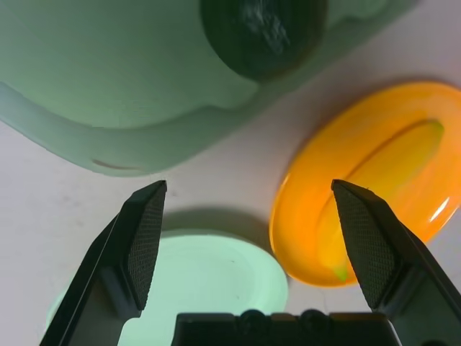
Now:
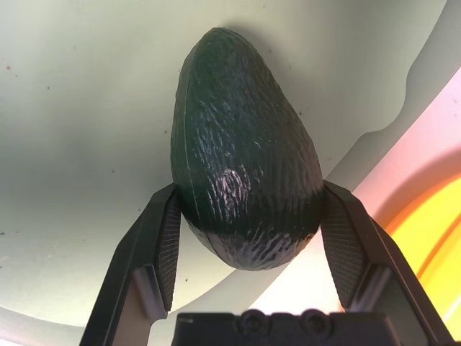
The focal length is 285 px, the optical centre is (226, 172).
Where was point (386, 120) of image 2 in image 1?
[367, 17]
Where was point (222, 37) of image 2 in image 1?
out of view
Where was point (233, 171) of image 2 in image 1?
out of view
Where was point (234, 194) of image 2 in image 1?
out of view
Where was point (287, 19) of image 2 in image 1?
out of view
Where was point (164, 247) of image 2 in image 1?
on the gripper
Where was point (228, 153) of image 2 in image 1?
out of view
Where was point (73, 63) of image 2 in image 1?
out of view
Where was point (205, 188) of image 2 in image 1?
out of view
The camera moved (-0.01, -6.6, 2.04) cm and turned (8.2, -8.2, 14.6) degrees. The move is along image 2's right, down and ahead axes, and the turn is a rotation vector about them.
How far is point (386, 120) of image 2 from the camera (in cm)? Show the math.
Same point in image 1: (367, 17)
Lens distortion: small
With the camera's turn undone = (367, 17) rotated by (-8.2, 8.2, -14.6) degrees = (368, 23)
Disparity in y = 23 − 120 = -97 px
Pixels from centre = 23 − 172 = -149 px
Depth = (focal length × move down − pixels from centre × move ahead) ÷ disparity = (285 × (-6.6) − (-149) × 2.04) ÷ (-97) = (-1881 − (-303.96)) ÷ (-97) = -1577.04 ÷ (-97) = 16.3 cm
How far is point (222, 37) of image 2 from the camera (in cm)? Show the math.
Same point in image 1: out of view, so can't triangulate
Depth by eye ≈ 10.1 cm
